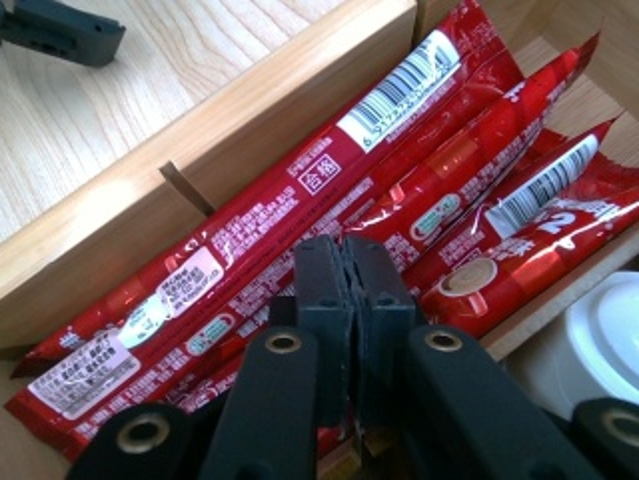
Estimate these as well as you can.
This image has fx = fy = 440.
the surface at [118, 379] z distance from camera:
0.102 metres.
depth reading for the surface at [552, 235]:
0.093 metres.
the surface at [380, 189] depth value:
0.110 metres.
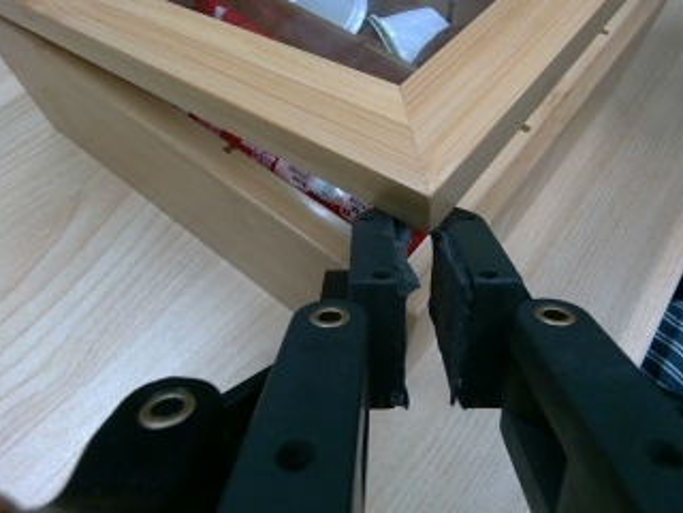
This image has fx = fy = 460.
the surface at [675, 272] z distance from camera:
0.204 metres.
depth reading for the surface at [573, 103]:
0.162 metres.
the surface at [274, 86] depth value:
0.116 metres.
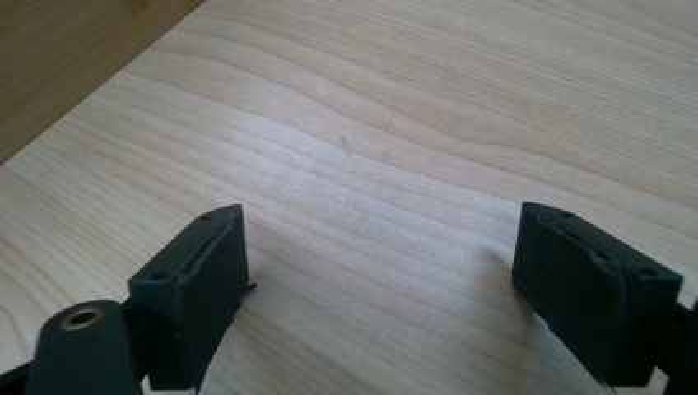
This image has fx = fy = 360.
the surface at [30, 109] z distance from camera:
0.122 metres.
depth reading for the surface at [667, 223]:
0.110 metres.
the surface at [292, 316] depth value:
0.097 metres.
